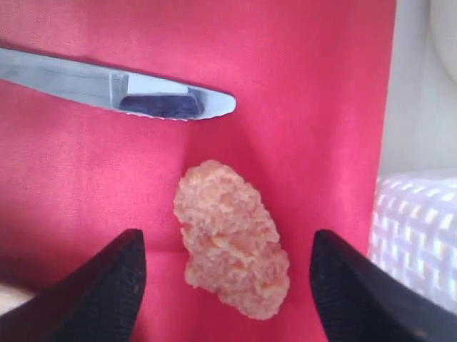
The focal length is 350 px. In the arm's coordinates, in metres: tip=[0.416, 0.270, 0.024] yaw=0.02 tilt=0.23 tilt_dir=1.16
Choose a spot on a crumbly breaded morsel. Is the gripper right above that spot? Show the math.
Crumbly breaded morsel: pixel (229, 238)
Going straight down, the gripper lands at: (226, 239)
Gap right in the picture ≈ 0.001 m
Gap up in the picture ≈ 0.001 m
Picture right, in the arm's axes = (cos(yaw), sin(yaw)) = (cos(0.02), sin(0.02)) = (1.000, 0.020)
Picture up, in the arm's axes = (-sin(yaw), cos(yaw)) = (-0.020, 1.000)
Move = gap right * picture right + gap up * picture up = 0.001 * (1.000, 0.020) + 0.001 * (-0.020, 1.000) = (0.001, 0.001) m
Target = tip + move = (0.416, 0.270) + (0.001, 0.001) = (0.417, 0.271) m
Distance to move = sqrt(0.001^2 + 0.001^2) = 0.001 m
Lined up (within 0.02 m)? 0.001 < 0.02, so yes
